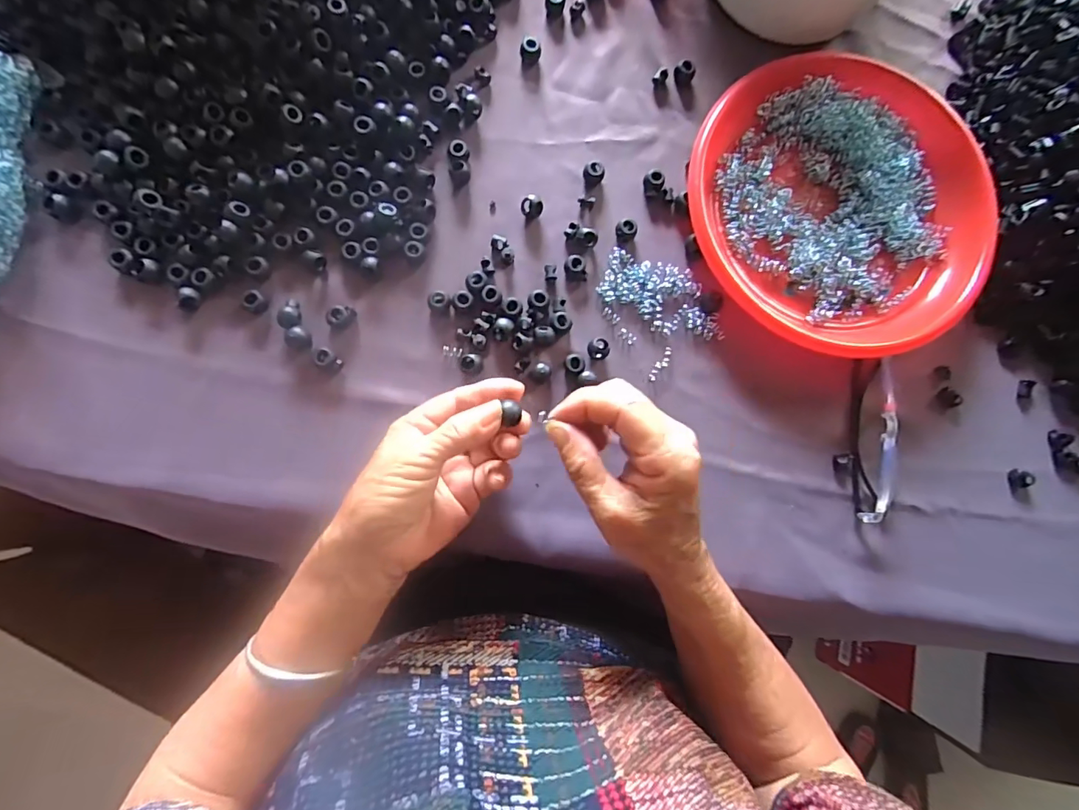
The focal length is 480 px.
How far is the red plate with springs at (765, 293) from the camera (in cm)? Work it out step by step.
Edge pixels: (687, 205), (998, 205)
True size ≈ 23.1 cm
Size in the image = 998 − 687 = 311 px
Distance from the camera = focal length × true size ÷ size in the image = 480 × 23.1 ÷ 311 = 35.7 cm
